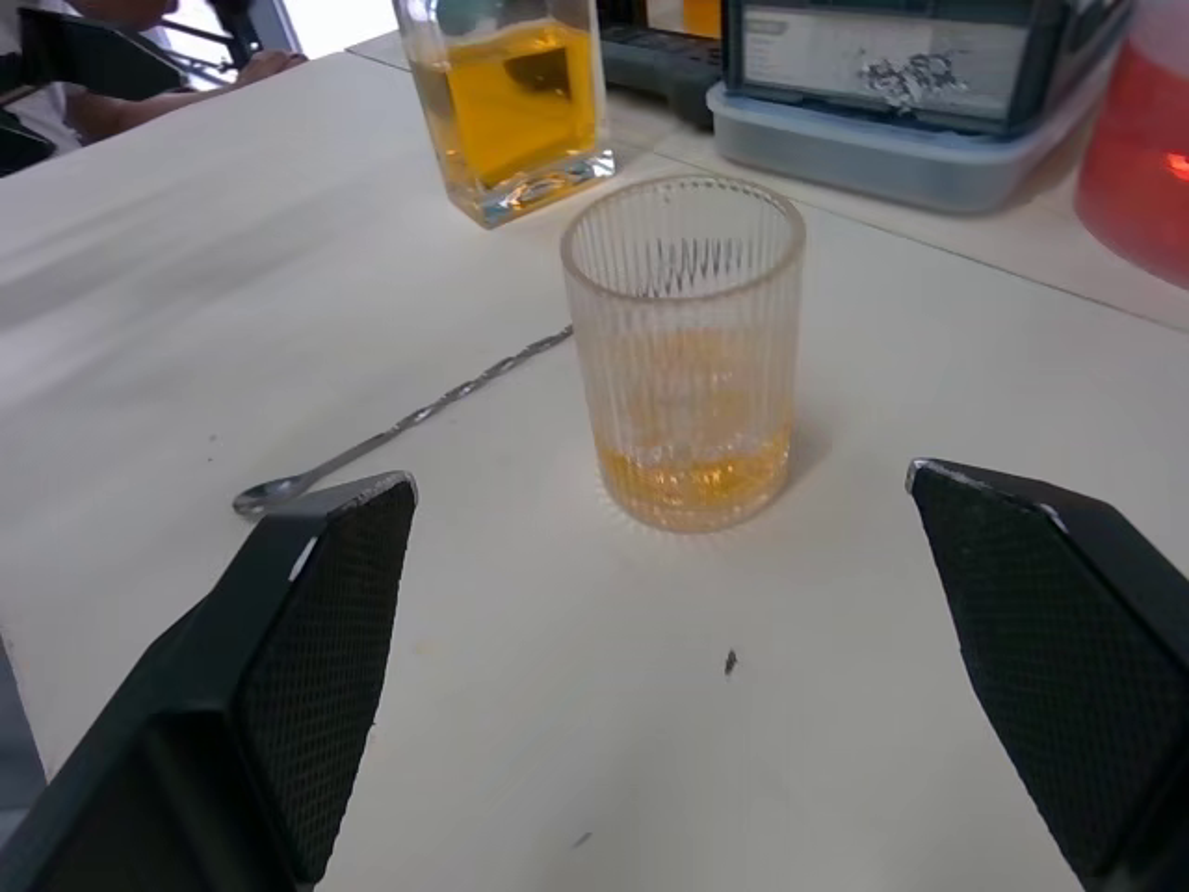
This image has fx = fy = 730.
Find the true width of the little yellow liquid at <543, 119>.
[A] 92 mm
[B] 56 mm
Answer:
A
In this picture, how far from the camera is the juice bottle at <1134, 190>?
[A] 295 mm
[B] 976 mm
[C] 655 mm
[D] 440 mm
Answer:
A
